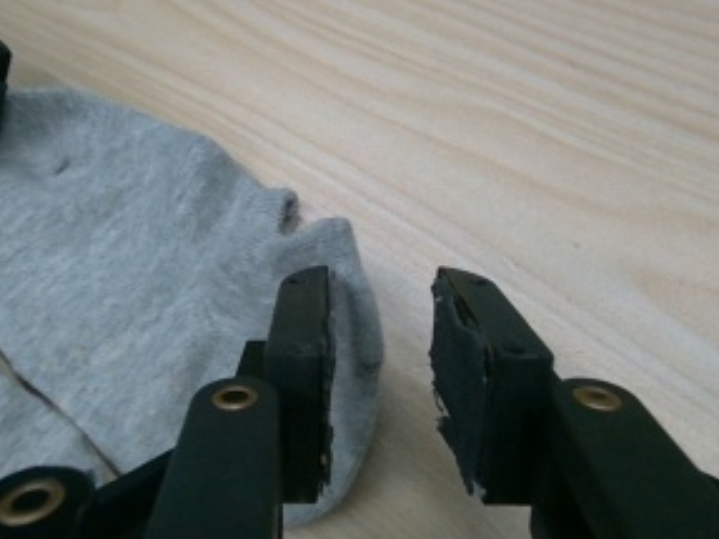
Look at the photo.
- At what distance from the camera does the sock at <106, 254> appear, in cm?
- roughly 14.2 cm
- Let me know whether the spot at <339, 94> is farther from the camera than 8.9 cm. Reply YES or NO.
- YES
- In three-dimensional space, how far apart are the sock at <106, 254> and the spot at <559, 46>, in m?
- roughly 0.149 m
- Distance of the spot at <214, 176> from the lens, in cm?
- roughly 15.0 cm
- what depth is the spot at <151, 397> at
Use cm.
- roughly 11.1 cm
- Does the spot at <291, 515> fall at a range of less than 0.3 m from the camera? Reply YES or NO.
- YES
